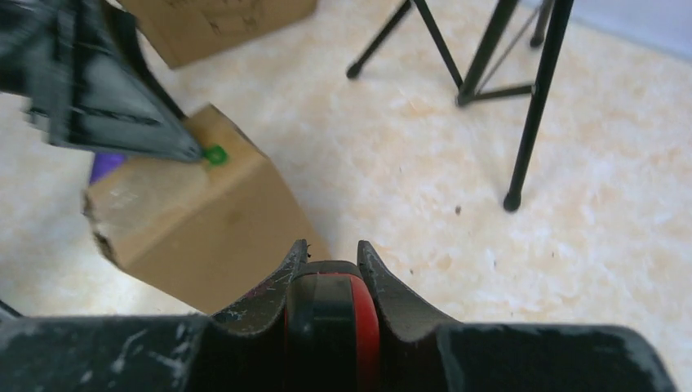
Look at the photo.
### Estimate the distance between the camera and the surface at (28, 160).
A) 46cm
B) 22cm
A) 46cm

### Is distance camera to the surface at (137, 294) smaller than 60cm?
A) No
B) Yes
B) Yes

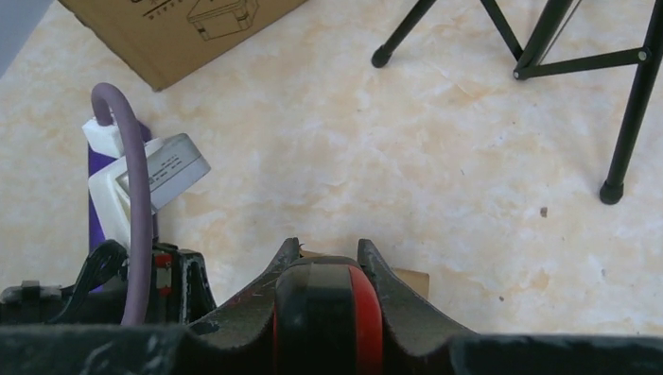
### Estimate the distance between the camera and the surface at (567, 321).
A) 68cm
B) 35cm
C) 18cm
B) 35cm

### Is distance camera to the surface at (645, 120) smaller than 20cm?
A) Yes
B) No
B) No

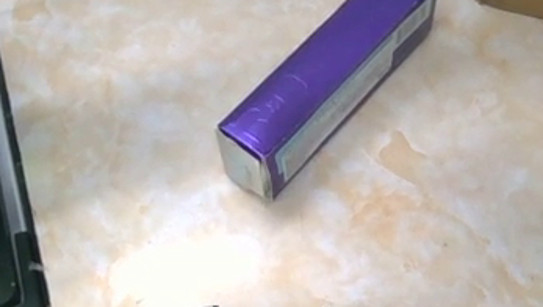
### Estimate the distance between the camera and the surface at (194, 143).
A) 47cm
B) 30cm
A) 47cm

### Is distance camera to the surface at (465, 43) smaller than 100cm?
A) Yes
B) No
A) Yes

